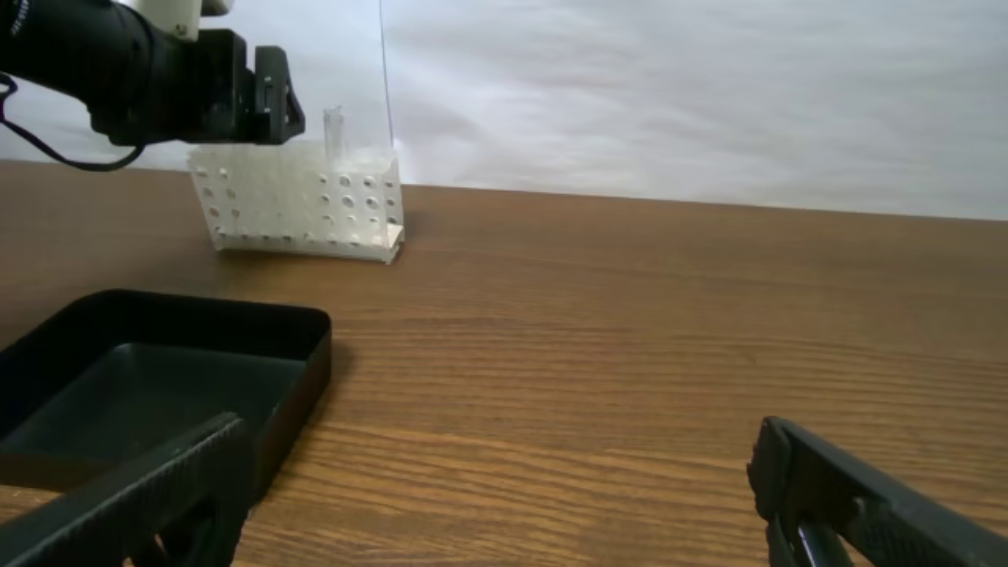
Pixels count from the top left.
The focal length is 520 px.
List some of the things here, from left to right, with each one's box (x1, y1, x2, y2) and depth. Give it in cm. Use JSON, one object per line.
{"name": "black rectangular tray", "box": [0, 290, 331, 499], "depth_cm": 34.3}
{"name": "white perforated rack", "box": [189, 142, 405, 263], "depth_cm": 45.4}

